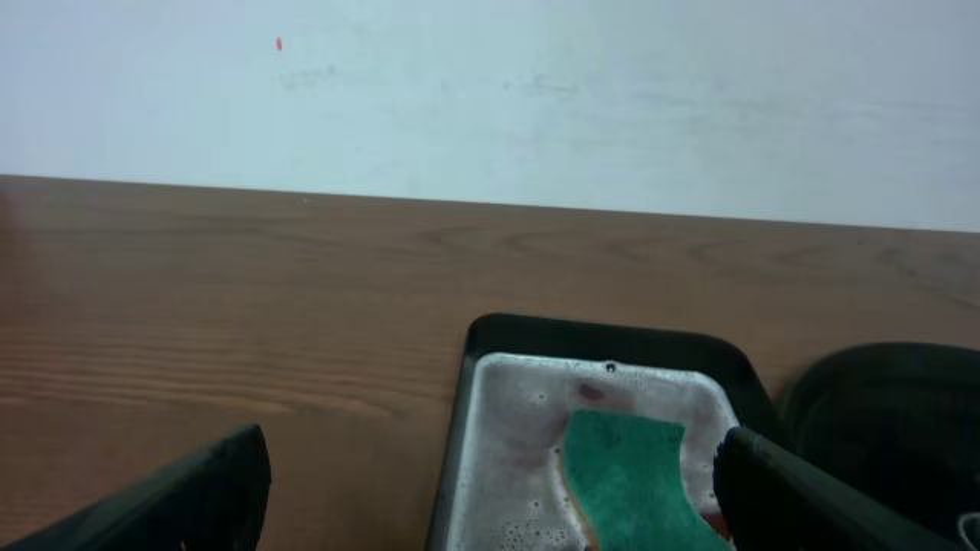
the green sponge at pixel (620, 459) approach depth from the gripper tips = 119 millimetres
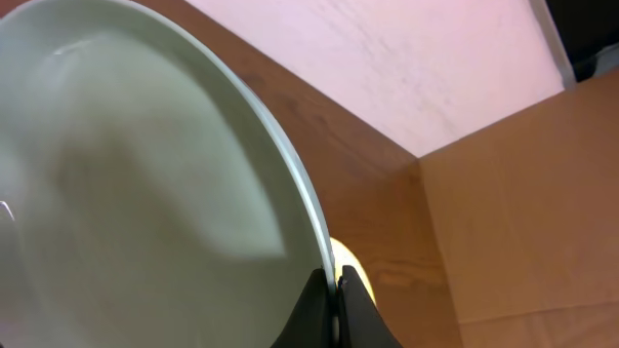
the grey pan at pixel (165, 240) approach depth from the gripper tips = 35 millimetres
